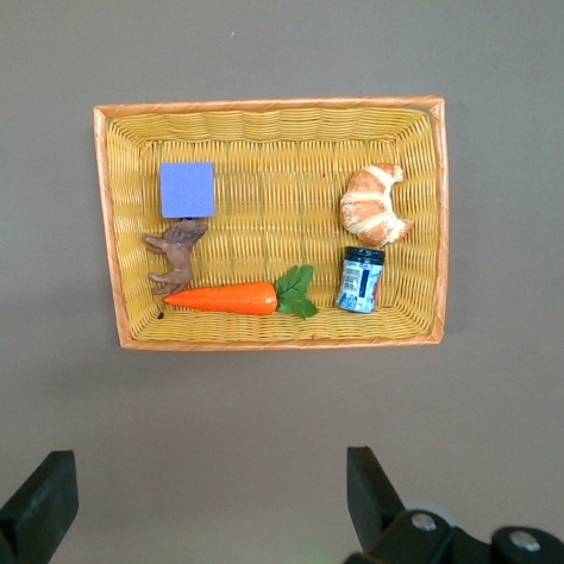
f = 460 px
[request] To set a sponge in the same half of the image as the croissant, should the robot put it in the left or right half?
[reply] right
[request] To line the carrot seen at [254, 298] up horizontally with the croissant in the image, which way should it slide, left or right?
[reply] right
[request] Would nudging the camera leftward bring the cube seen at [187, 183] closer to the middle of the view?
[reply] yes
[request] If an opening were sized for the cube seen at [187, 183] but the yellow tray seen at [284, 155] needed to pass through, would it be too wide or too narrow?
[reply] too narrow
